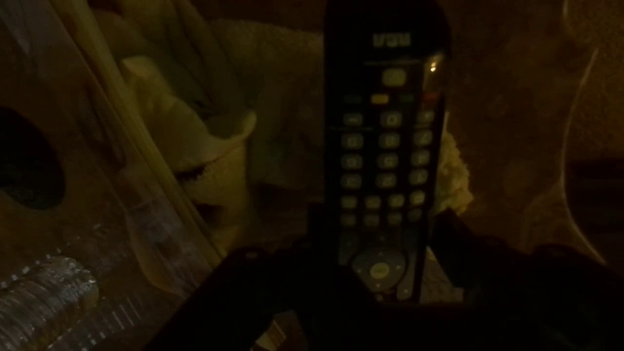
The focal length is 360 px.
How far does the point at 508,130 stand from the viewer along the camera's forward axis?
18.0 cm

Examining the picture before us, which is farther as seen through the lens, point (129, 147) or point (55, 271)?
point (55, 271)

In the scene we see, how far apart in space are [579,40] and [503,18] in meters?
0.033

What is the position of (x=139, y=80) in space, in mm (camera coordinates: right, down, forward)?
(-76, -42, 155)

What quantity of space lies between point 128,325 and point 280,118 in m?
0.316

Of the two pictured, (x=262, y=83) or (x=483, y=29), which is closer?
(x=483, y=29)

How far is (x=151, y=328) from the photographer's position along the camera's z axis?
35.9cm

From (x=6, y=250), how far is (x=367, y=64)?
0.453 meters

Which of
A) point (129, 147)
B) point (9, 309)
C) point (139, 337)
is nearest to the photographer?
point (129, 147)

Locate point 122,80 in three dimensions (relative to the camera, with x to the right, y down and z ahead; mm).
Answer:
(-79, -40, 148)

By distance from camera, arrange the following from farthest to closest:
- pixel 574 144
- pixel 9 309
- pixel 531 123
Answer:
pixel 574 144
pixel 9 309
pixel 531 123

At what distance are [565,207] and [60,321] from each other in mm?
410

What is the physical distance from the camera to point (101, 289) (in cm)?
35.9

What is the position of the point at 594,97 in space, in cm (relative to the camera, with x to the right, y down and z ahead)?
(47.8, -13.7, 61.0)

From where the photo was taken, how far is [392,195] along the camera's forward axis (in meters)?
0.143

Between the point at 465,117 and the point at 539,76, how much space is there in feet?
0.118

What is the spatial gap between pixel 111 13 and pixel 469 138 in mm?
191

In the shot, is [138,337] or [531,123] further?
[138,337]

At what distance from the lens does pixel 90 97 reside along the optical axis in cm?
15.0

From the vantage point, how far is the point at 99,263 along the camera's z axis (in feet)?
1.124

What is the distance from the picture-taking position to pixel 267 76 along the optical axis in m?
0.189

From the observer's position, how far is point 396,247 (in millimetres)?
152

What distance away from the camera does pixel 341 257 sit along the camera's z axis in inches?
6.02
